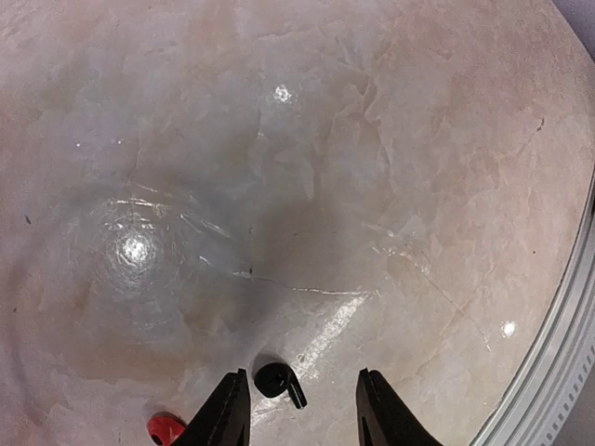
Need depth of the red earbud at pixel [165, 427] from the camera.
I'd estimate 120 millimeters.
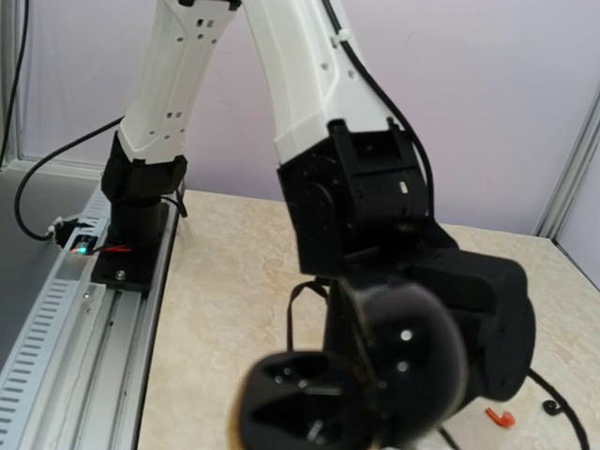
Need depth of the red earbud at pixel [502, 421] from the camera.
I'd estimate 446 millimeters.
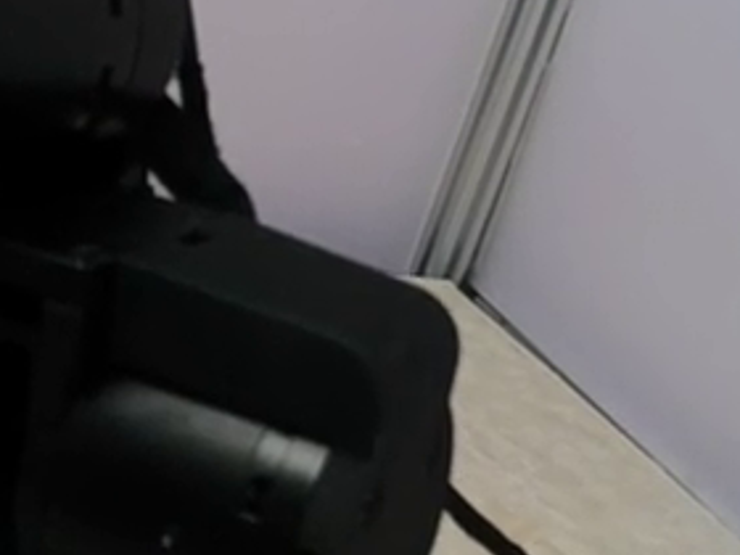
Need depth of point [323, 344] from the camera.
I'd estimate 202 millimeters.
